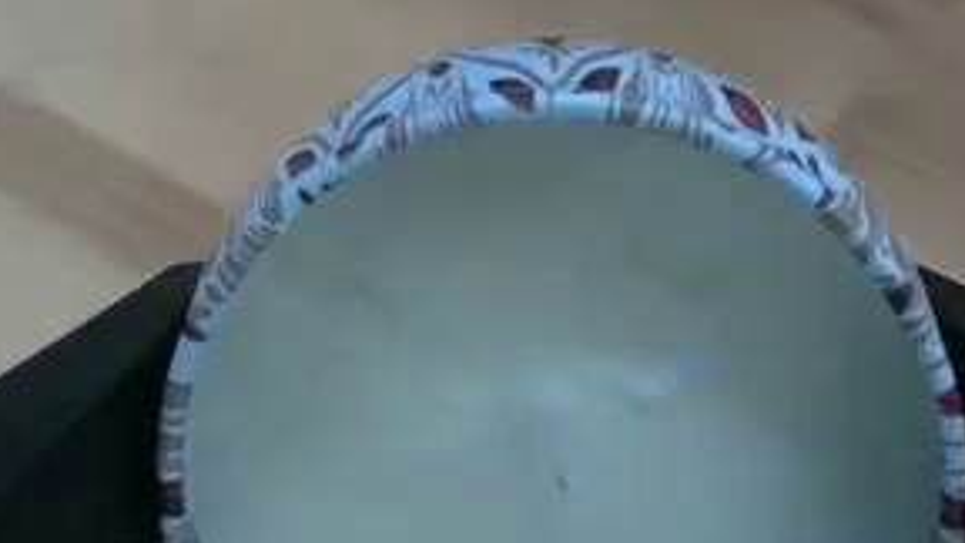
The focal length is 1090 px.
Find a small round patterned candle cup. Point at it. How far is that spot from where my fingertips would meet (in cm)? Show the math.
Where the fingertips would meet: at (563, 317), depth ≈ 10.9 cm
Small round patterned candle cup: at (564, 427), depth ≈ 8.6 cm
Forward = object depth − fingertip depth = 8.6 − 10.9 = -2.3 cm
Right of the fingertips ≈ -0.2 cm
Down from the fingertips ≈ 0.5 cm
Straight-line distance = √(forward² + right² + down²) = √((-2.3)² + (-0.2)² + 0.5²) = 2.4 cm
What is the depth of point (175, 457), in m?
0.085
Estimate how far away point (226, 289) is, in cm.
7.7
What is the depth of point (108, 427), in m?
0.077
